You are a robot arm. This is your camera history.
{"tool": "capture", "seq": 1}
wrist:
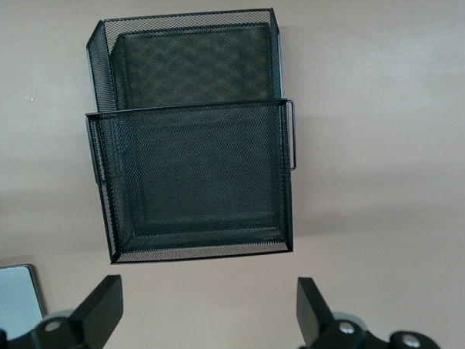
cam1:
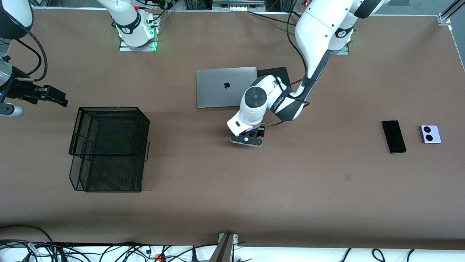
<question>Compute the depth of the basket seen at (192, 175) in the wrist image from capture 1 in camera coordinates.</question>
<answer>52.5cm, roughly.</answer>
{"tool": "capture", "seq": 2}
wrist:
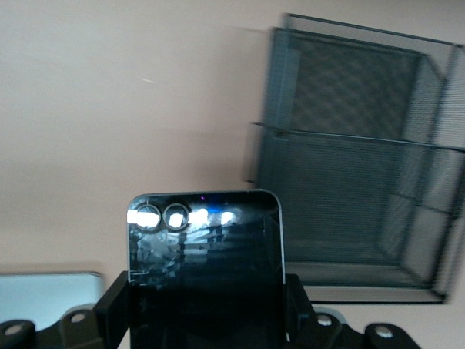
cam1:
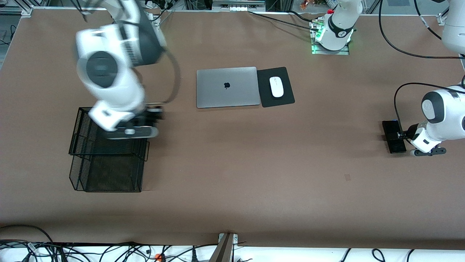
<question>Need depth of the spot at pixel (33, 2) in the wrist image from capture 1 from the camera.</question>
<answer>Maybe 47.7cm.</answer>
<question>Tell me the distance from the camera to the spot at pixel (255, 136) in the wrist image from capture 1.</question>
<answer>Its depth is about 51.6cm.</answer>
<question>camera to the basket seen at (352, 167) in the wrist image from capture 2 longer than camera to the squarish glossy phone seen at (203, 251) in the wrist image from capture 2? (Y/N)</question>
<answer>Y.</answer>
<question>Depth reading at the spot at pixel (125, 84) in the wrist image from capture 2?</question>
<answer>41.2cm from the camera.</answer>
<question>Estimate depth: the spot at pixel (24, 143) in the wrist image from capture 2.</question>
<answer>Roughly 41.1cm from the viewpoint.</answer>
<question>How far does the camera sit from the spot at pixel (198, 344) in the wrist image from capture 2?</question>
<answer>About 14.3cm from the camera.</answer>
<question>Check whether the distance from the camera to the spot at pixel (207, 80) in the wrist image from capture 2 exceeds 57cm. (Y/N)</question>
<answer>N.</answer>
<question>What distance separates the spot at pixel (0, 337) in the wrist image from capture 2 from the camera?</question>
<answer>It's about 9.6cm away.</answer>
